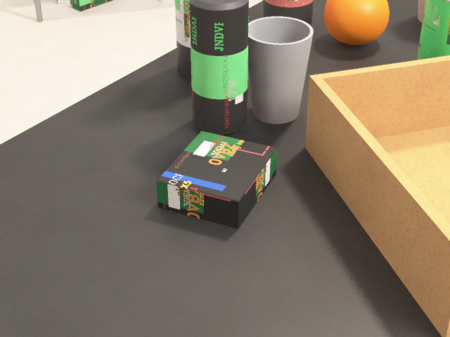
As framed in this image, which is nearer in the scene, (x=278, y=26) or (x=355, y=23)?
(x=278, y=26)

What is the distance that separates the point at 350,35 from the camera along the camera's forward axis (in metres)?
0.914

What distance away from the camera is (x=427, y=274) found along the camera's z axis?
0.561 meters

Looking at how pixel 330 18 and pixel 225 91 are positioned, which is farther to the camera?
pixel 330 18

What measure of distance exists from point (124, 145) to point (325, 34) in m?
0.331

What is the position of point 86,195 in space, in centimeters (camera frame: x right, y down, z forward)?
(-11.9, 2.3, 69.4)

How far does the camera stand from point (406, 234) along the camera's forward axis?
1.911 feet

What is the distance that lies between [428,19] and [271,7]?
227mm

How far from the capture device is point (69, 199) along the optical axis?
0.689 meters

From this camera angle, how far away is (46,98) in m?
2.219

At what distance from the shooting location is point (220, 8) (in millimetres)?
701

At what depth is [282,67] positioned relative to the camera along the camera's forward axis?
0.753 m

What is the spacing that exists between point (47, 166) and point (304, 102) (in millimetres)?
270

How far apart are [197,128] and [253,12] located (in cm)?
30.0

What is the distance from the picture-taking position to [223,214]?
652 millimetres

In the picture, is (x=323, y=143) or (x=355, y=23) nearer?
(x=323, y=143)

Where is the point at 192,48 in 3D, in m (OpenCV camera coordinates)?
(-0.030, -0.109, 0.739)
